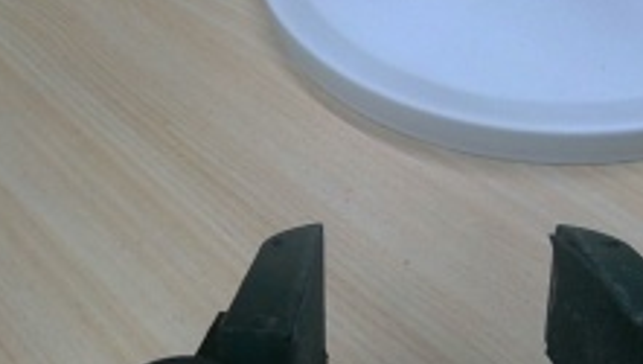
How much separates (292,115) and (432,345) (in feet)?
0.278

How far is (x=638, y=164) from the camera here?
0.163m

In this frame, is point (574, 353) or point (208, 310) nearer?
point (574, 353)

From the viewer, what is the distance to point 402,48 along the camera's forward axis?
0.190 m

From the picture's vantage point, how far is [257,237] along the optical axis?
173 millimetres

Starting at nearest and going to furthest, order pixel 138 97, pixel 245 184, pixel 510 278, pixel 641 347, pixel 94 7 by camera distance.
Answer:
pixel 641 347
pixel 510 278
pixel 245 184
pixel 138 97
pixel 94 7

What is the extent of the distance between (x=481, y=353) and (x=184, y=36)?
148 mm

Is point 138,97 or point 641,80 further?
point 138,97

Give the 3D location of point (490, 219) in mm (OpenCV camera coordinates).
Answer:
(44, 10, 162)

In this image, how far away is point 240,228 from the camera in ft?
0.574

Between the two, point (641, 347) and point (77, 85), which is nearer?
point (641, 347)

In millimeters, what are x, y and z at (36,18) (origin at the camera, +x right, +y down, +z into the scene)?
(-103, -59, 246)

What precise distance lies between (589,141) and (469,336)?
0.197ft

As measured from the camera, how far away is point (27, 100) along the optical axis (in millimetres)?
221

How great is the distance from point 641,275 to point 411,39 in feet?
0.421

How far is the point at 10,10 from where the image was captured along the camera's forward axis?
252mm

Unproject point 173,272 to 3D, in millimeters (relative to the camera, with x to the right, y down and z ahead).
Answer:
(-39, 24, 171)

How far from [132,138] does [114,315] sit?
0.060m

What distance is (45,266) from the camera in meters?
0.179

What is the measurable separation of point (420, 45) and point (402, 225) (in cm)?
5.7

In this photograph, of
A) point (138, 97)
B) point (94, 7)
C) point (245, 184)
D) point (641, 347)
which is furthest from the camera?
point (94, 7)

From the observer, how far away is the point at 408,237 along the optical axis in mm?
164

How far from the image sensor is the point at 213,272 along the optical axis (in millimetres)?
169
